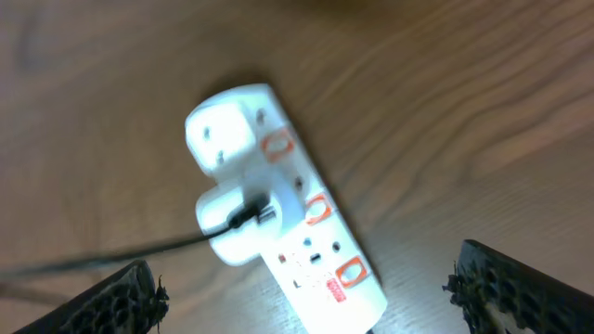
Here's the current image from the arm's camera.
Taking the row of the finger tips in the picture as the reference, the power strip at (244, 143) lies above it.
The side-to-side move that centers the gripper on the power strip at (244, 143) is 35 mm to the left.
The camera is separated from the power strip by 211 mm.
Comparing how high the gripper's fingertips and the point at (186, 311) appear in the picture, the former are higher.
